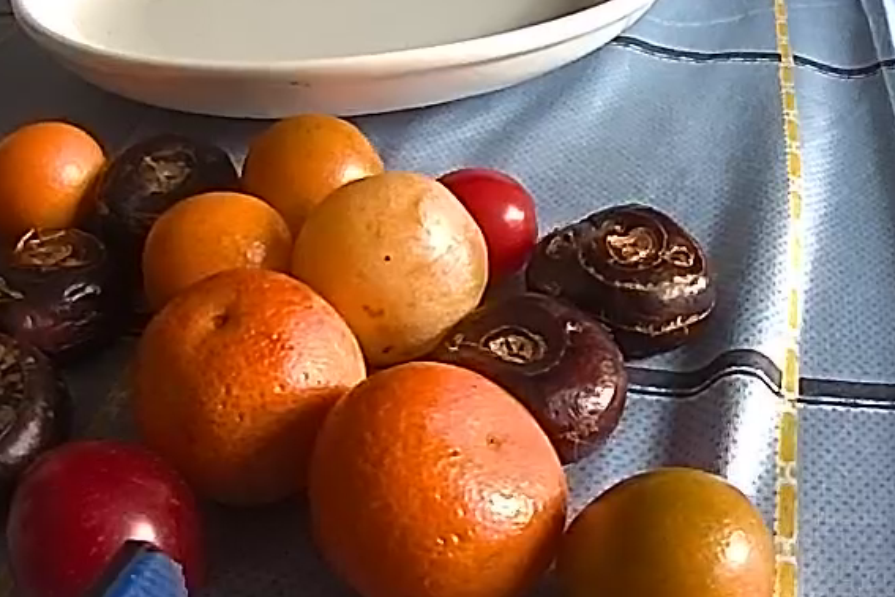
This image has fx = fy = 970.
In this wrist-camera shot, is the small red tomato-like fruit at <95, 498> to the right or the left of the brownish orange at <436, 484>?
left
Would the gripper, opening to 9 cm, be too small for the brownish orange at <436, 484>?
No
